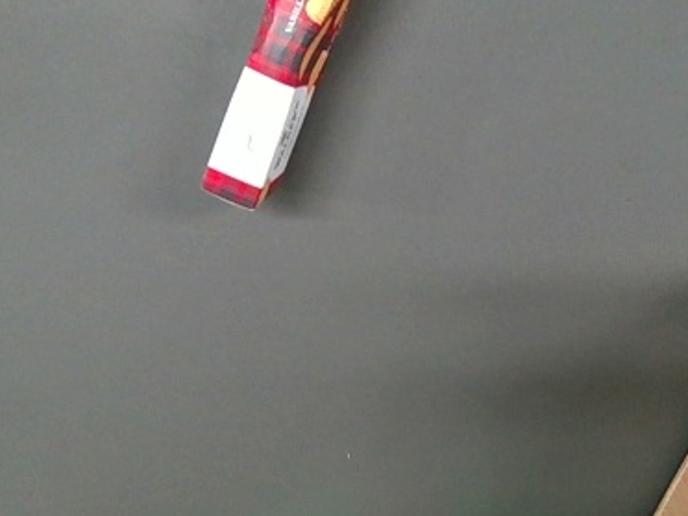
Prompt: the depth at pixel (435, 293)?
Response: 63 cm

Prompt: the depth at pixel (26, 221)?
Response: 64 cm

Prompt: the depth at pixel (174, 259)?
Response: 64 cm

